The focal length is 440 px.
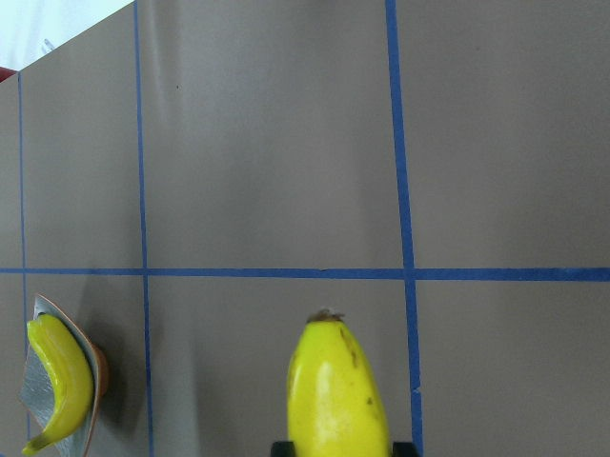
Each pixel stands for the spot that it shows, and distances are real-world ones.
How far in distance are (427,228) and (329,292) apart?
4.82 inches

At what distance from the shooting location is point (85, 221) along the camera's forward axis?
73.1 centimetres

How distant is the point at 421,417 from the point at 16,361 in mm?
861

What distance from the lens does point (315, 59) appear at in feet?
1.503

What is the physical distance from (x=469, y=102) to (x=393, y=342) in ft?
0.731

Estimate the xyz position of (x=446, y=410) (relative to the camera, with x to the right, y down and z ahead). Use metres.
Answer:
(0.122, 0.159, 0.380)

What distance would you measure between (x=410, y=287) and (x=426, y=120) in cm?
15.0

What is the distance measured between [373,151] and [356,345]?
27.7cm

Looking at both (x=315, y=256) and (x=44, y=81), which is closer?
(x=315, y=256)

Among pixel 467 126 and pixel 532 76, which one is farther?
pixel 467 126

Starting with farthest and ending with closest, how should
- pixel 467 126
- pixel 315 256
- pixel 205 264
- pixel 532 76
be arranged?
pixel 205 264 → pixel 315 256 → pixel 467 126 → pixel 532 76

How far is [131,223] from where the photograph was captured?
0.654m

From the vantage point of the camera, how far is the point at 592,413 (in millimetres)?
318

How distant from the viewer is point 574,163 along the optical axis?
0.324 metres

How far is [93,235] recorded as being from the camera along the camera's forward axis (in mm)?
715

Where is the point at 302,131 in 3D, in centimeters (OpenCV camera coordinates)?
(-0.3, -10.2, 46.9)

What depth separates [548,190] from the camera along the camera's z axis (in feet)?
1.096

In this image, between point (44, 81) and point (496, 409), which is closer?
point (496, 409)

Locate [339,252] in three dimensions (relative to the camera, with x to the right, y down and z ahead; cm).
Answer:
(3.5, 2.6, 44.3)

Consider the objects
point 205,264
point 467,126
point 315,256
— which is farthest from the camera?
point 205,264

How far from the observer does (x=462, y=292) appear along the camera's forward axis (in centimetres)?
37.2

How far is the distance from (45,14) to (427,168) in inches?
42.41

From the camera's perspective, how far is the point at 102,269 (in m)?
0.700
